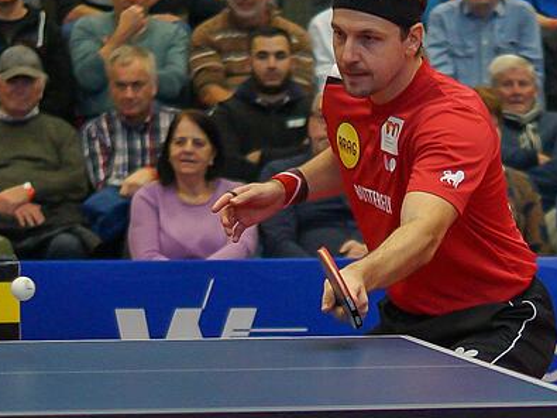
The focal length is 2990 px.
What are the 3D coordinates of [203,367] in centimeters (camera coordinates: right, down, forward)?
(-17, 35, 662)

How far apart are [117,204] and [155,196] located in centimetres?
80

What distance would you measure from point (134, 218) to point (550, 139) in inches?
123

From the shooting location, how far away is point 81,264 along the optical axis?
12.7 m

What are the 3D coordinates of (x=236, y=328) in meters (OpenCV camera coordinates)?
(-0.18, 0.51, 12.86)

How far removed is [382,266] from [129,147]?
8.75m

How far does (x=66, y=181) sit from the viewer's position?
50.6ft

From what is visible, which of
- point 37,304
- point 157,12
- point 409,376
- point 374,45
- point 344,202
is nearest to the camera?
point 409,376

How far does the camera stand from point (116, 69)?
15613 mm

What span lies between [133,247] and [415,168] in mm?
6709

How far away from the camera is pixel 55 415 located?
5243 millimetres

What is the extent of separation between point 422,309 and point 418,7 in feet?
2.95

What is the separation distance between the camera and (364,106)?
856cm

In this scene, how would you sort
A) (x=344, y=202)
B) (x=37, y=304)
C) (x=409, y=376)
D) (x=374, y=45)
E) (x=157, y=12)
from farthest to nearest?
1. (x=157, y=12)
2. (x=344, y=202)
3. (x=37, y=304)
4. (x=374, y=45)
5. (x=409, y=376)

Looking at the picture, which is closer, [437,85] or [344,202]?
[437,85]

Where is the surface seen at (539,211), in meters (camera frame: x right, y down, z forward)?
(1.32, 0.01, 15.15)

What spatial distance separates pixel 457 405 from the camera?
5.39m

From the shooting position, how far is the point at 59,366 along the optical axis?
22.2 ft

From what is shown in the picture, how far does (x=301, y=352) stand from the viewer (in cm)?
716

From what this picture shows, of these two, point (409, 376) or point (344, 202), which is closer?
point (409, 376)

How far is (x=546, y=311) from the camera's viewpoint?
27.5 ft

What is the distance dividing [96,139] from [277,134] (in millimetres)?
958

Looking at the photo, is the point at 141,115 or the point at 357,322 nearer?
the point at 357,322
